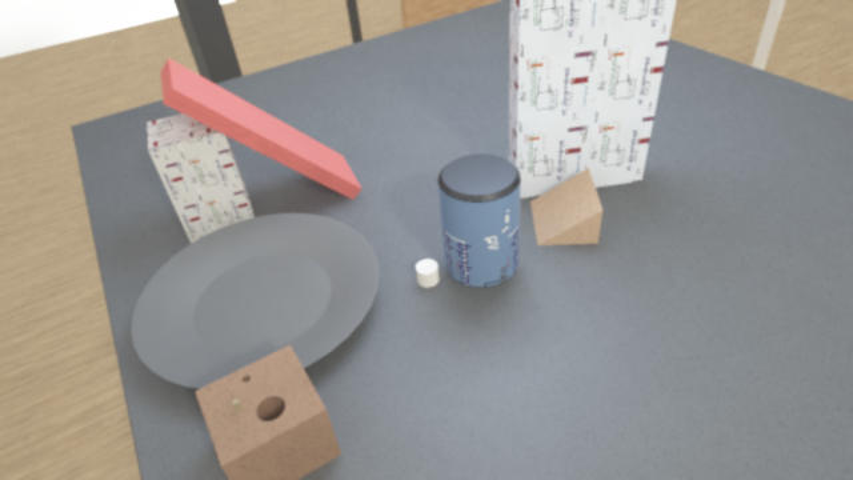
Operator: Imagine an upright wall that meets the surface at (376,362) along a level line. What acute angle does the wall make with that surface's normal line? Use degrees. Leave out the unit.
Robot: 0
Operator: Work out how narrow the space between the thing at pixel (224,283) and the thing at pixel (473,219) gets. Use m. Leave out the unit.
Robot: 0.066
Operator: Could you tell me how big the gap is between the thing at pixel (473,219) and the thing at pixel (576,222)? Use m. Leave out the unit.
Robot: 0.028
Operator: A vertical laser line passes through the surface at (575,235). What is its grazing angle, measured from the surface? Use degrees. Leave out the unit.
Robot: 1
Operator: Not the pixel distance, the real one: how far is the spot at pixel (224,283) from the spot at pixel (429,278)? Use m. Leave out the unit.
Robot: 0.212
